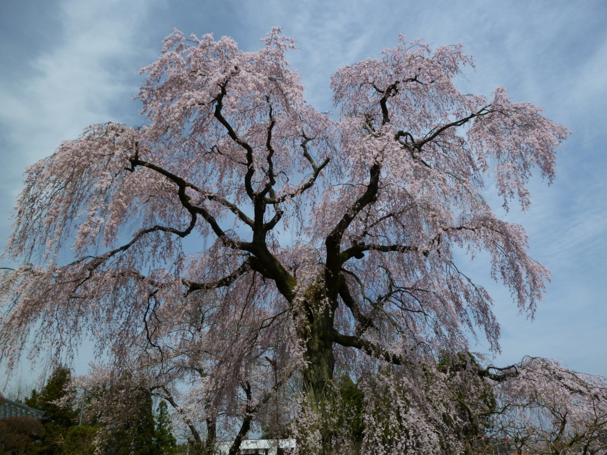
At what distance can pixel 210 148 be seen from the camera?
29.3ft

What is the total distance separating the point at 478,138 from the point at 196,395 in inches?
425

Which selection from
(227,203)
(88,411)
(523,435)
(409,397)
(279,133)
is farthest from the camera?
(88,411)

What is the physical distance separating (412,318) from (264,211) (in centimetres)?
382

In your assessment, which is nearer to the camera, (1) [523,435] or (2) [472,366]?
(1) [523,435]

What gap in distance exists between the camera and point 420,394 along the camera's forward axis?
7.19 metres

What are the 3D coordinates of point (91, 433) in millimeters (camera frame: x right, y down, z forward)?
(-7778, 7581, 15828)

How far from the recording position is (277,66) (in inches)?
306

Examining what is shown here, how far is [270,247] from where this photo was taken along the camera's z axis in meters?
9.49

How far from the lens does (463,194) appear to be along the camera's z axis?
810 cm

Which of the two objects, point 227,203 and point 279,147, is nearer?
point 227,203

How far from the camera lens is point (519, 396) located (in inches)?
315

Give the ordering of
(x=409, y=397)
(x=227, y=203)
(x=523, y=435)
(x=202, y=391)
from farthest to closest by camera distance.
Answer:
(x=202, y=391), (x=227, y=203), (x=409, y=397), (x=523, y=435)

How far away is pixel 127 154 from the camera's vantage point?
23.9ft

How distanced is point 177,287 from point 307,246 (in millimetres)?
2645

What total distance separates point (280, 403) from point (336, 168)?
204 inches

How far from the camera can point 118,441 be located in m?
14.5

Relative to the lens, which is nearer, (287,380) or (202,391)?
(287,380)

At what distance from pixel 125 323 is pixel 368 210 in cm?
514

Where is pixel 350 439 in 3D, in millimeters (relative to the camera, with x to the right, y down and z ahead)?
(810, 3657, 7441)

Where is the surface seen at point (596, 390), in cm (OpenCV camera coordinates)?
(520, 289, 764)

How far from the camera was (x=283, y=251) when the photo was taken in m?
10.0

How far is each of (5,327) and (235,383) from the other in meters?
4.11
